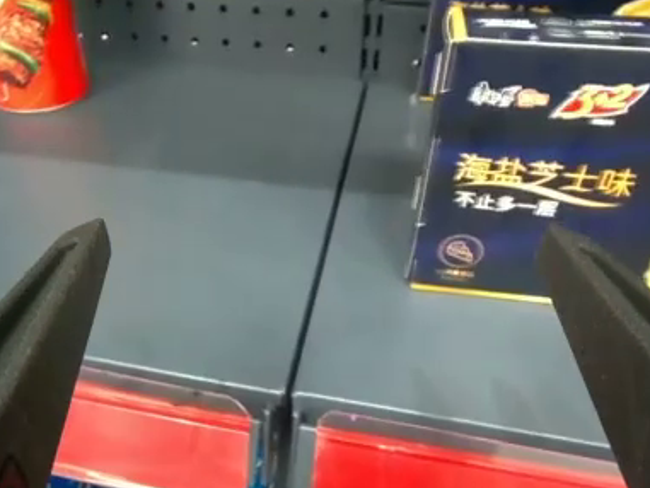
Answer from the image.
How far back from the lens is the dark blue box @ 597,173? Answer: 19.4 cm
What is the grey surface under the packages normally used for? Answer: Displaying goods for sale
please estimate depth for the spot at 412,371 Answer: 20.3 cm
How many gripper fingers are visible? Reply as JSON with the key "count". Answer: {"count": 2}
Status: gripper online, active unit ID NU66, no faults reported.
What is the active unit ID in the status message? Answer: The active unit ID is NU66.
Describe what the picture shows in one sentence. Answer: A gripper's two dark fingers reach toward a grey store shelf holding dark blue packages with gold Chinese lettering on the right and part of a red container at the upper left.
